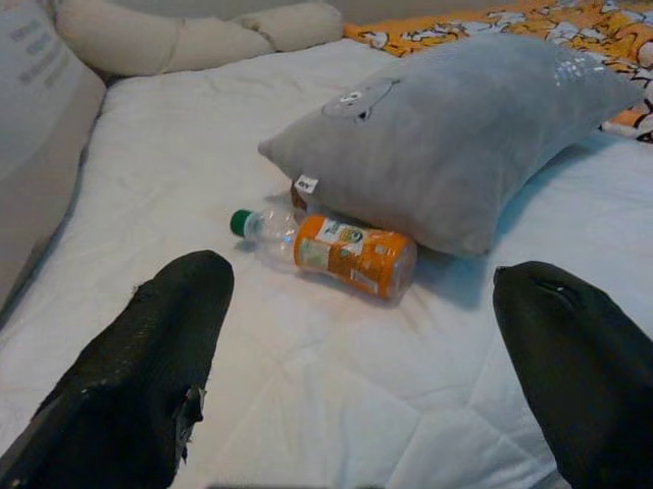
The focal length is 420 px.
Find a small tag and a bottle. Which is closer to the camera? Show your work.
Small tag: at (304, 183), depth ≈ 41.7 cm
Bottle: at (374, 260), depth ≈ 34.1 cm
Compare the depths: 34.1 < 41.7
Closer to the camera: bottle
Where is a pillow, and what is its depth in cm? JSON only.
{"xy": [422, 152], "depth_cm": 34.3}
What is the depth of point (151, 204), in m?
0.525
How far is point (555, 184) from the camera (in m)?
0.478
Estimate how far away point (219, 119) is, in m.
0.764
